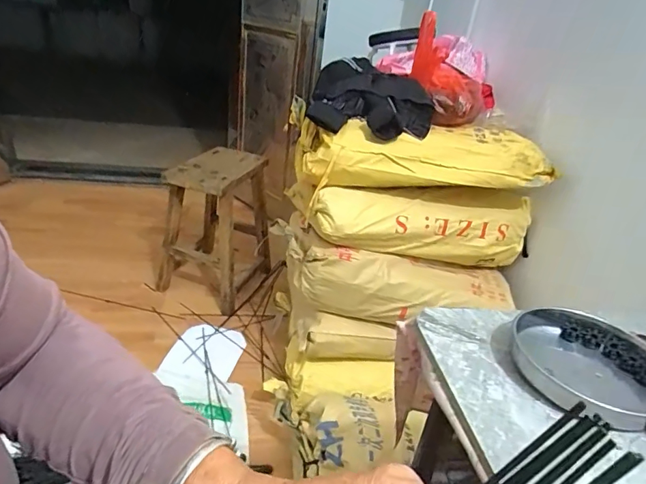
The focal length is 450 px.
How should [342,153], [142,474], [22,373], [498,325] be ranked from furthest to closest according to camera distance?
[342,153] > [498,325] > [22,373] > [142,474]

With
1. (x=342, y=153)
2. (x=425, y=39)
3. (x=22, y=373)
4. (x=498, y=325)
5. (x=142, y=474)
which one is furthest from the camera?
(x=425, y=39)

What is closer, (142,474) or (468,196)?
(142,474)

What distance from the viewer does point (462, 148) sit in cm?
118.5

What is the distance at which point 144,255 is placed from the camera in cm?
229.5

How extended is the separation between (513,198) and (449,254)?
0.866ft

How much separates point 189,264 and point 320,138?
114.7 centimetres

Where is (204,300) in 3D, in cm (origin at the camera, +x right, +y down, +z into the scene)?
(-49.5, 24.5, 185.5)

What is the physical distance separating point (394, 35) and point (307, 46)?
1.593 feet

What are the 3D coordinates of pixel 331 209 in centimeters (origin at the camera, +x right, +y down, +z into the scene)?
(2.2, -8.3, 114.0)

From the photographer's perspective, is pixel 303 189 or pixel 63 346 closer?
pixel 63 346

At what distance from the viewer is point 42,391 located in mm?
274

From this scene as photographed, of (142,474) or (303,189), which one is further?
(303,189)

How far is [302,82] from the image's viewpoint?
2.405m

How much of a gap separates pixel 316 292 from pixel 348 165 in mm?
352

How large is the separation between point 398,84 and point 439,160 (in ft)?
0.850

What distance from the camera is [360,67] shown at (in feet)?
4.242

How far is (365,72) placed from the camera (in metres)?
1.291

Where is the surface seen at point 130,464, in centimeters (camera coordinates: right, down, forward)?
(-10.1, 11.6, 23.1)

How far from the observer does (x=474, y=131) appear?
4.130 ft

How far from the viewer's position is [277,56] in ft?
8.092

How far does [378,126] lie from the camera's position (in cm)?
116.7

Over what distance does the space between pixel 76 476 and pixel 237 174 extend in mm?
1517
